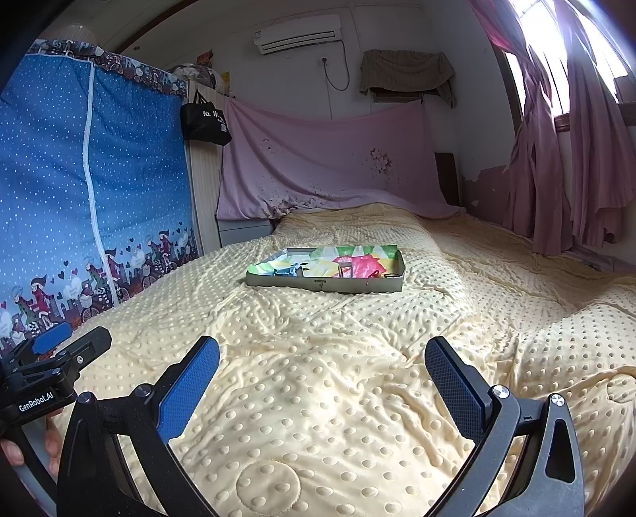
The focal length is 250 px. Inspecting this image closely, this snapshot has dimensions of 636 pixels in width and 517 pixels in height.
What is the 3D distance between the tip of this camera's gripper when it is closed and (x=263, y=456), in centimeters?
13.0

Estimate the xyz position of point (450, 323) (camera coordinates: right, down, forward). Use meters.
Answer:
(0.204, 0.085, 0.335)

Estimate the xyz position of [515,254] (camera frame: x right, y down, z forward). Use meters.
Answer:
(0.778, -0.054, 0.739)

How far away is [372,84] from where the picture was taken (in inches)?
60.46

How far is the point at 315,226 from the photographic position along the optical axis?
4.523 ft

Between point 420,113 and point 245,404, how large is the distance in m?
2.218

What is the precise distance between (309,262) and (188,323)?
398 millimetres

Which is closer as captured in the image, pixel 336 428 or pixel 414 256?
pixel 336 428

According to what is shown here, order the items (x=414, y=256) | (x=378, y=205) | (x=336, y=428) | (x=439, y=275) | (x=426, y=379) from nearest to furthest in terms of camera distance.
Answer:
(x=336, y=428) < (x=426, y=379) < (x=439, y=275) < (x=414, y=256) < (x=378, y=205)

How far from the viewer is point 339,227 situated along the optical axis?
1.259 meters

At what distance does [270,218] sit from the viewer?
168.6cm

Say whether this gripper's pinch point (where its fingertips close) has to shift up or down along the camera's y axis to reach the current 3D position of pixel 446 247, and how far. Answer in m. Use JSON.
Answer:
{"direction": "up", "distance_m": 0.124}

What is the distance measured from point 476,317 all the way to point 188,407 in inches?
17.11

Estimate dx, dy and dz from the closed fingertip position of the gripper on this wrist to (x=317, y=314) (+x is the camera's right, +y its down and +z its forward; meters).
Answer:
(-0.005, 0.038, 0.265)

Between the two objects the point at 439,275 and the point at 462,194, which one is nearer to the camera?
the point at 439,275

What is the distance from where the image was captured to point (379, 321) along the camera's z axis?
37.0cm

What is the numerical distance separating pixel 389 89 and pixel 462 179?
0.948 m

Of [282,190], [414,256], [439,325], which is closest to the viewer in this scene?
[439,325]

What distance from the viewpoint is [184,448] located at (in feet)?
0.525

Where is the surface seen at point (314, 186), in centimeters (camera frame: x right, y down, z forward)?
(-3.9, -59.5, 171.8)

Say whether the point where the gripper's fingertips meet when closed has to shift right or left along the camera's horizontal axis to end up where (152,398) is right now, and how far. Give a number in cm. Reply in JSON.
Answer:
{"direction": "left", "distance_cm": 5.6}

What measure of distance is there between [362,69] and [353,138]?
26.20 inches

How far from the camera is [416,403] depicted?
0.696 feet

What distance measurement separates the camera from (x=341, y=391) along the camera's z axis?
0.243 meters

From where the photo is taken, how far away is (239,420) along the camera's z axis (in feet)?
0.650

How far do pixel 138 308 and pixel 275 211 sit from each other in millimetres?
1297

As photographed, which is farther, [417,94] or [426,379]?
[417,94]
